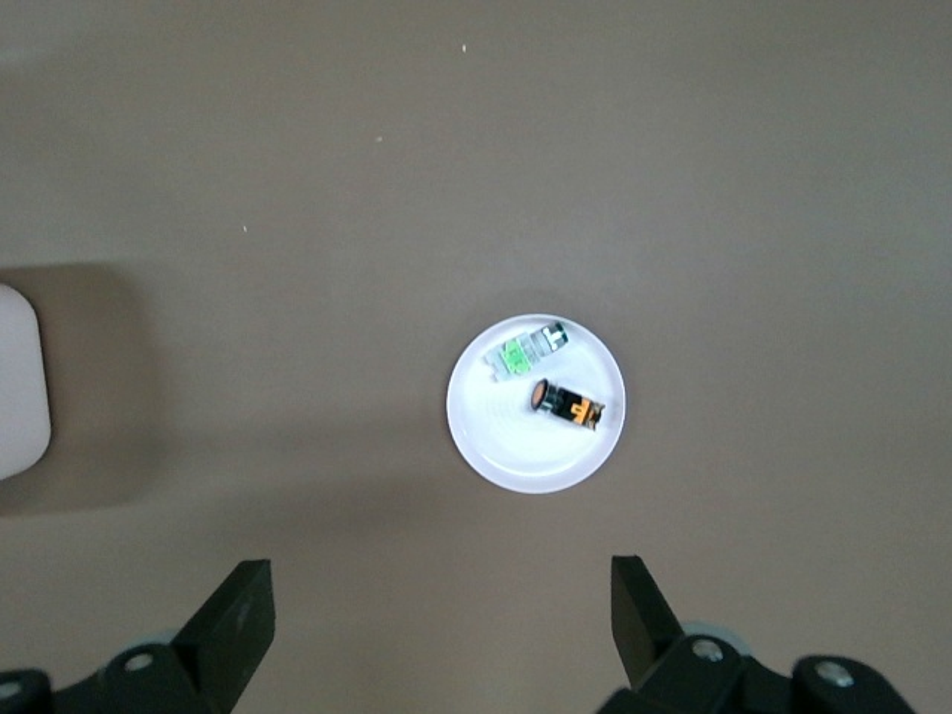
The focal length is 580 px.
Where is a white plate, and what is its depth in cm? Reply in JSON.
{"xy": [530, 452], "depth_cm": 60.9}
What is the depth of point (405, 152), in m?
0.594
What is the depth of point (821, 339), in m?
0.611
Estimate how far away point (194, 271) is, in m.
0.595
